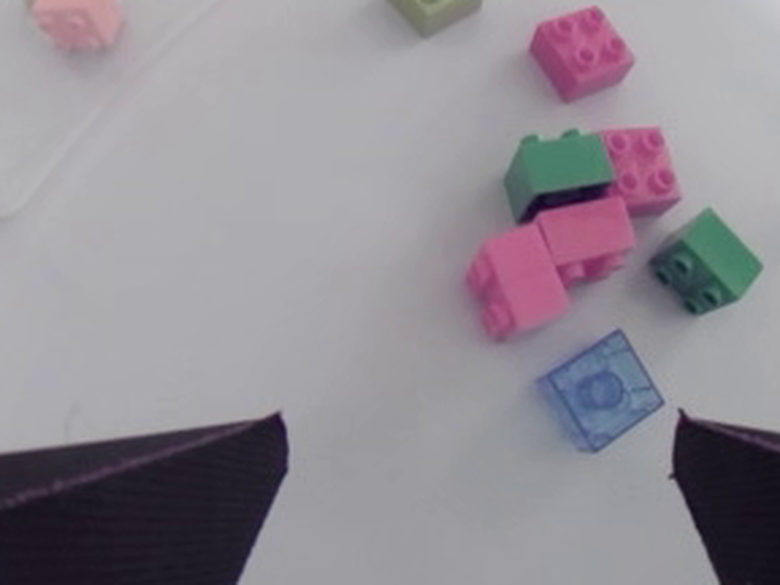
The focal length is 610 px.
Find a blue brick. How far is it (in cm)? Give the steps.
Position in the image: (602, 396)
Opposite edges: (560, 420), (644, 364)
Span in the image = sqrt((644 - 560)**2 + (420 - 364)**2) = 101 px
Actual span ~ 3.5 cm
Depth = focal length * actual span / span in the image = 610 * 3.5 / 101 = 21.1 cm
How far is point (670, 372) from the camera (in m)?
0.230
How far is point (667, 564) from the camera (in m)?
0.212
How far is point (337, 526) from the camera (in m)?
0.199
